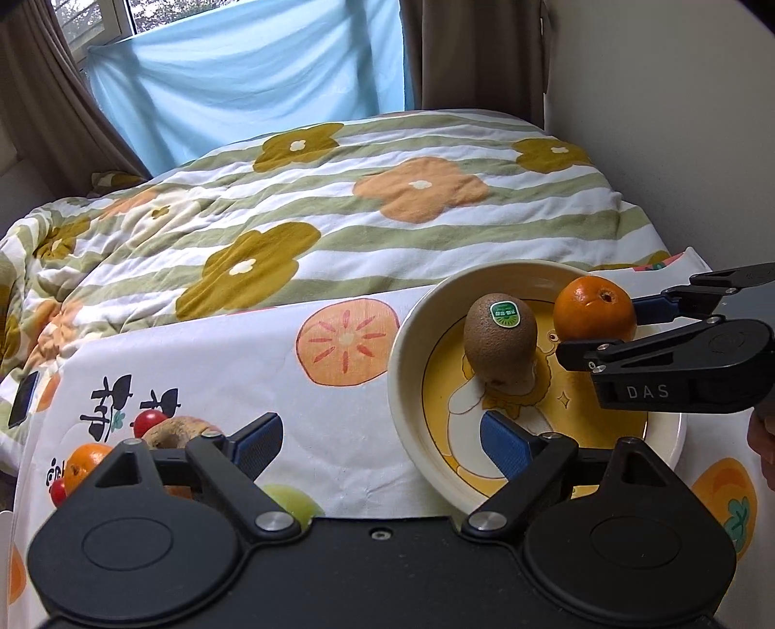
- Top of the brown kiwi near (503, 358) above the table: 4.1 centimeters
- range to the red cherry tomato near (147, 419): 21.6 centimeters
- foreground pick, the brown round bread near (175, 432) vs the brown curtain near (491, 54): the brown round bread
